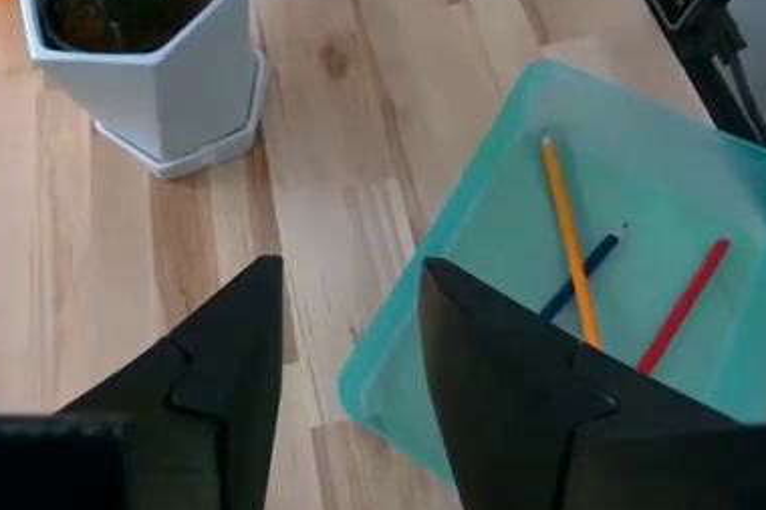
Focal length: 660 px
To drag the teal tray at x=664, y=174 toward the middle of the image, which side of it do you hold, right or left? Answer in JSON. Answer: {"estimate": "left"}
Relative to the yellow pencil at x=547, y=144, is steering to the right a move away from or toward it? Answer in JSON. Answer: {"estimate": "toward"}
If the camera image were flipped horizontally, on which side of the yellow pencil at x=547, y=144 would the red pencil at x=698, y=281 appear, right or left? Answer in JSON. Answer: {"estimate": "left"}
